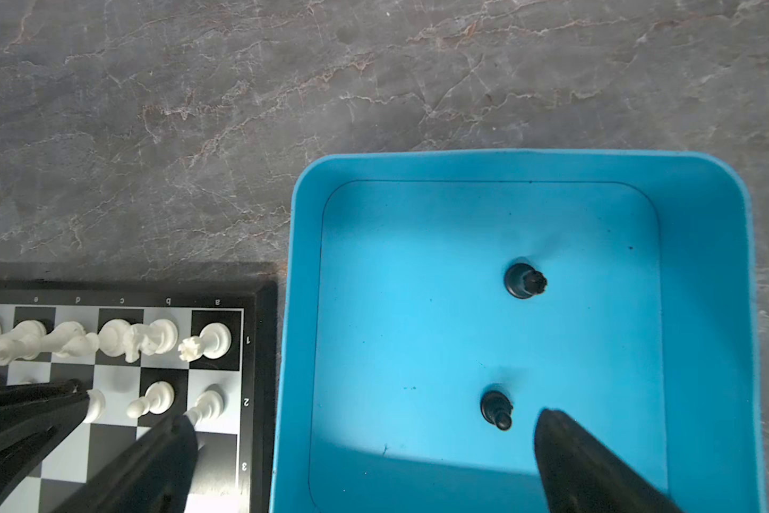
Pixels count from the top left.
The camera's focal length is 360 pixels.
Considering only the image's vertical axis, to reach the rook, which way does the pawn need to move? -> Up.
Is the gripper positioned right of where the pawn is? (yes/no) -> No.
Which way should the gripper move sideways to get away from the rook, left or right? -> Left.
